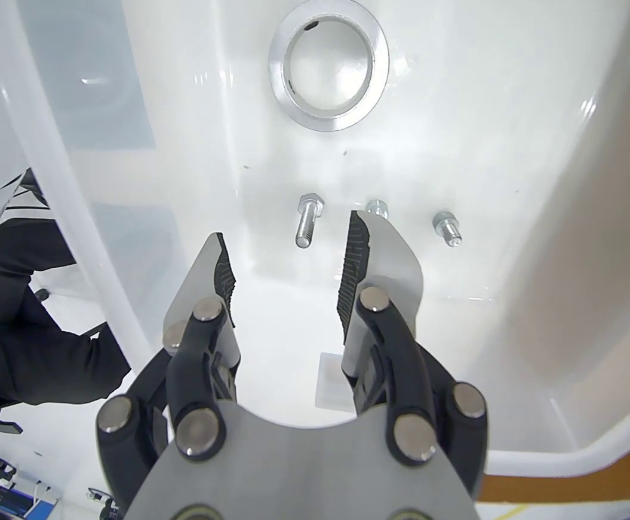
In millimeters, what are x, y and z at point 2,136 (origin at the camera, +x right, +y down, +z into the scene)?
(-210, -82, 170)

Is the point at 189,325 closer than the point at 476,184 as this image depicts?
Yes

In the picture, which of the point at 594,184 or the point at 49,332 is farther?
the point at 49,332

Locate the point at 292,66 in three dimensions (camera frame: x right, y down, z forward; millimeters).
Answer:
(-11, -88, 123)

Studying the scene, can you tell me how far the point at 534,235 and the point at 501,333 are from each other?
66mm

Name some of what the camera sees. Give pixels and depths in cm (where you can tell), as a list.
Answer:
- metal ring [328, 62]
- bin [539, 232]: 15.7 cm

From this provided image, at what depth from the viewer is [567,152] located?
0.131m

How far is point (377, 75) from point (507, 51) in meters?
0.058

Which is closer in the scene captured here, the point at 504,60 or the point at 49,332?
the point at 504,60

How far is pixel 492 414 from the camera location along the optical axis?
143 millimetres

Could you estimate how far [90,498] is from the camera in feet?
12.348

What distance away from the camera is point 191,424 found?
0.059 meters

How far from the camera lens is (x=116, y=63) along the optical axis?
12.8cm

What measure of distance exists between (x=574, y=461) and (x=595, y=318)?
6.4cm

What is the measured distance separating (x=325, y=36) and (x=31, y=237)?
837mm

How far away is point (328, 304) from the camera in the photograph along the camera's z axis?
0.197 m

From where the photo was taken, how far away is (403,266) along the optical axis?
0.318 feet

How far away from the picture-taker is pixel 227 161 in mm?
154
